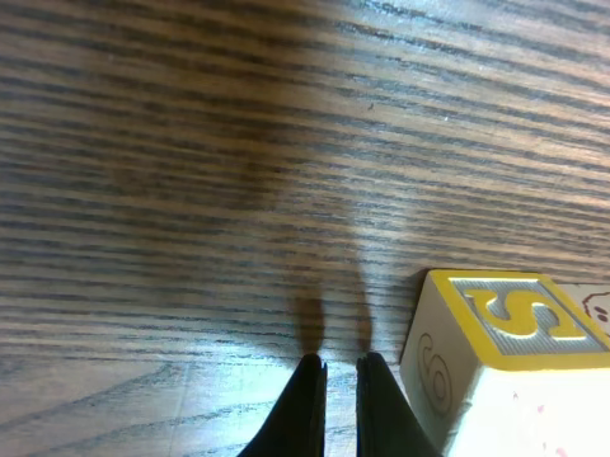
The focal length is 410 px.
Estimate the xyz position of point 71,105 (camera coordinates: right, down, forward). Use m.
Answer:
(-0.037, -0.020, 0.069)

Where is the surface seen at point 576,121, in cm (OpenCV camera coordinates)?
(5.3, -2.1, 7.6)

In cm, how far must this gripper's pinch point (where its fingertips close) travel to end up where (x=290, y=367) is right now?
1.0

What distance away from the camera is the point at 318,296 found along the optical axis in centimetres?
9.0

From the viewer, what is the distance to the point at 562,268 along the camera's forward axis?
0.09 m

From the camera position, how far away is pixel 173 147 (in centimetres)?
7.3

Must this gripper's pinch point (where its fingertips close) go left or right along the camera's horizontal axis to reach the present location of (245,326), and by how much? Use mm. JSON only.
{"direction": "left", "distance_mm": 19}

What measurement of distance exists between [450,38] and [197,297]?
69 mm

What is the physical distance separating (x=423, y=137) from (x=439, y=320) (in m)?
0.04

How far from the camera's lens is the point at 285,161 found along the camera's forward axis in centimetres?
7.5

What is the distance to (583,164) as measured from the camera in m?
0.08

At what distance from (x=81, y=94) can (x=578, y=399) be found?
9.7 centimetres

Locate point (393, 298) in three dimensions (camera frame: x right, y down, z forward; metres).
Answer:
(0.020, 0.016, 0.092)

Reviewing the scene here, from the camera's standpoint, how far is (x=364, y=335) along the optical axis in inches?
3.80

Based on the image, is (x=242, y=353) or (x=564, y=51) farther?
(x=242, y=353)

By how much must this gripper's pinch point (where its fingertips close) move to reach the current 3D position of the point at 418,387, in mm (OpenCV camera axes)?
(19, 1, -7)

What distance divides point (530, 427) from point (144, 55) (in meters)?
0.09

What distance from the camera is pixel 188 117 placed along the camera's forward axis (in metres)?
0.07

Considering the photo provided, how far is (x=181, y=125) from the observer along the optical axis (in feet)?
0.23

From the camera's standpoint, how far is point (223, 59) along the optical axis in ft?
0.22

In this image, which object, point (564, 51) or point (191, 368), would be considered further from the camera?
point (191, 368)

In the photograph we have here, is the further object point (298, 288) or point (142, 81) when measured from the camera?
point (298, 288)

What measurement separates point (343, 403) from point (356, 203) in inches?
2.24

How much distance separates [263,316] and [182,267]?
0.81 inches
